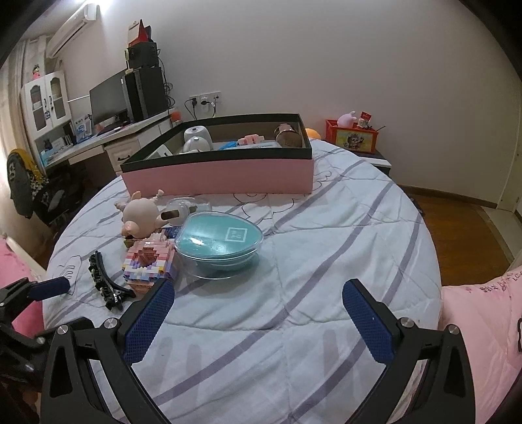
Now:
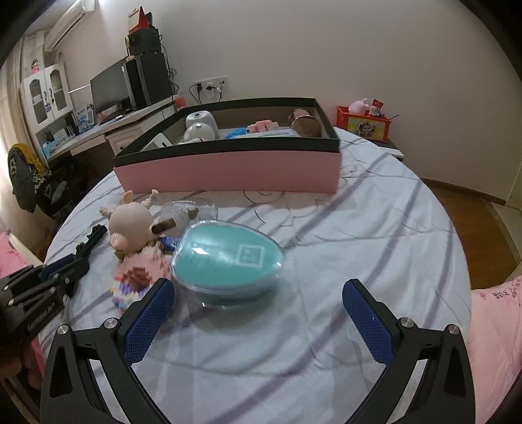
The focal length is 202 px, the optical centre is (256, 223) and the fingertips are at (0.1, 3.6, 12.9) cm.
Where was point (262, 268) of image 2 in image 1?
[245, 242]
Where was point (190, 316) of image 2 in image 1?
[188, 286]
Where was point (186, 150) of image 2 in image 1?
[185, 159]
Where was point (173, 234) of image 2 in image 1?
[176, 223]
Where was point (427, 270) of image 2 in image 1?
[390, 251]
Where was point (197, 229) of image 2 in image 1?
[196, 218]
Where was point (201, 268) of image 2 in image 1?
[198, 244]
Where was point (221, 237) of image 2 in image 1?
[214, 223]
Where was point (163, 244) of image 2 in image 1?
[167, 232]
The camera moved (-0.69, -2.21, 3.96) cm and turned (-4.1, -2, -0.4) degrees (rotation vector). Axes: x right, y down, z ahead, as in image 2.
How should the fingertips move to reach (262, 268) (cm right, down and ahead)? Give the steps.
Match in image 1: (245, 242)
Lens distortion: small
Corrected for the turn = (245, 242) rotated by (4.1, 2, 0.4) degrees = (252, 227)
Shift in y = 227 - 268 = -41 px
Pixels from centre = 227 - 223 = 4 px
Depth = (focal length × move down - pixels from centre × move ahead) / shift = (202 × (-2.21) - 4 × 3.96) / (-41) = (-446.42 - 15.84) / (-41) = -462.26 / (-41) = 11.3 cm
Right of the camera = (x - centre x) × depth / focal length = (262 - 256) × 11.3 / 202 = 0.3 cm
Down from the camera = (y - centre y) × depth / focal length = (268 - 223) × 11.3 / 202 = 2.5 cm
Offset = (right, down, depth) - fingertips = (0.3, 2.5, 11.3) - (0.1, 3.6, 12.9) = (0.2, -1.1, -1.6) cm
Between the fingers? maybe
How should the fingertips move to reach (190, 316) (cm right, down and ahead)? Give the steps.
Match in image 1: (188, 286)
Lens distortion: too large to triangulate
Estimated depth ≈ 12.0 cm
Right of the camera ≈ -4.4 cm
Down from the camera ≈ 6.2 cm
Offset = (right, down, depth) - fingertips = (-4.4, 6.2, 12.0) - (0.1, 3.6, 12.9) = (-4.5, 2.6, -0.9) cm
Between the fingers? no
